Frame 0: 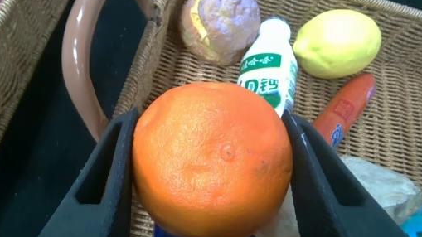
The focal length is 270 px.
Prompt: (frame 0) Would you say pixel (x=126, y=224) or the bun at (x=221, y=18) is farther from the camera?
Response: The bun at (x=221, y=18).

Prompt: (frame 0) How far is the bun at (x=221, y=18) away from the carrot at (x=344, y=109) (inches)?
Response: 5.7 in.

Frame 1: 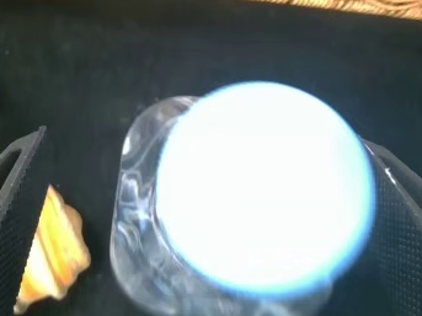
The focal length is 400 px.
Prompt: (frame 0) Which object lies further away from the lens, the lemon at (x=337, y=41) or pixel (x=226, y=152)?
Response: The lemon at (x=337, y=41).

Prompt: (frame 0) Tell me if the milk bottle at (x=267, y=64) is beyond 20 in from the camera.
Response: No.

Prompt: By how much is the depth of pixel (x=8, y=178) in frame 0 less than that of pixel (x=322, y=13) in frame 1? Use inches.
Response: 2.3 in.

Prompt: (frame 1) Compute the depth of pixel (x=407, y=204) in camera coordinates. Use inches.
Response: 4.0 in.

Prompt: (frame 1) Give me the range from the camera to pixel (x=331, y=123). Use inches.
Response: 2.6 in.

